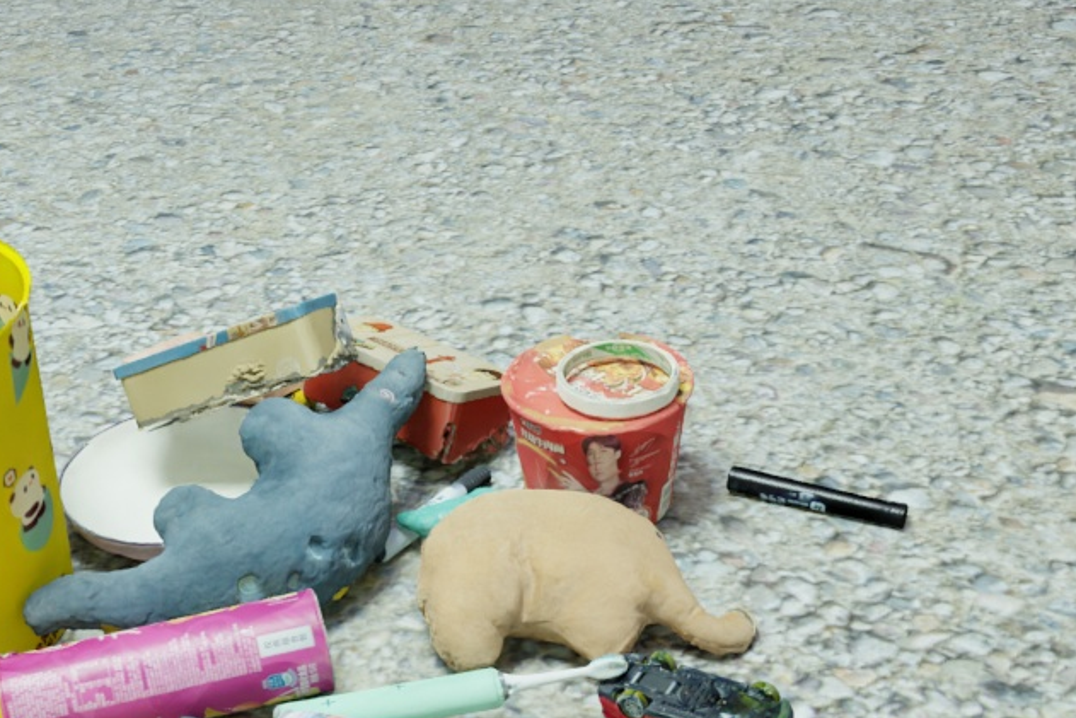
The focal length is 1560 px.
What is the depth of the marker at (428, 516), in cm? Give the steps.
Edge pixels: (385, 544), (490, 469)
True span across the view ≈ 9.7 cm
Span in the image = √((490 − 385)² + (544 − 469)²) = 129 px
Depth = focal length × true span ÷ span in the image = 1560 × 9.7 ÷ 129 = 117.3 cm
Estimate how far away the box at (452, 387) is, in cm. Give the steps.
Edge pixels: (341, 365), (506, 440)
True span across the view ≈ 14.5 cm
Span in the image = √((506 − 341)² + (440 − 365)²) = 181 px
Depth = focal length × true span ÷ span in the image = 1560 × 14.5 ÷ 181 = 125.0 cm
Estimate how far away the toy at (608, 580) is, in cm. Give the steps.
Edge pixels: (428, 635), (750, 616)
True span across the view ≈ 21.5 cm
Span in the image = √((750 − 428)² + (635 − 616)²) = 323 px
Depth = focal length × true span ÷ span in the image = 1560 × 21.5 ÷ 323 = 103.8 cm
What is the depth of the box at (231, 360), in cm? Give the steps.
Edge pixels: (127, 400), (347, 330)
True span across the view ≈ 17.4 cm
Span in the image = √((347 − 127)² + (400 − 330)²) = 231 px
Depth = focal length × true span ÷ span in the image = 1560 × 17.4 ÷ 231 = 117.5 cm
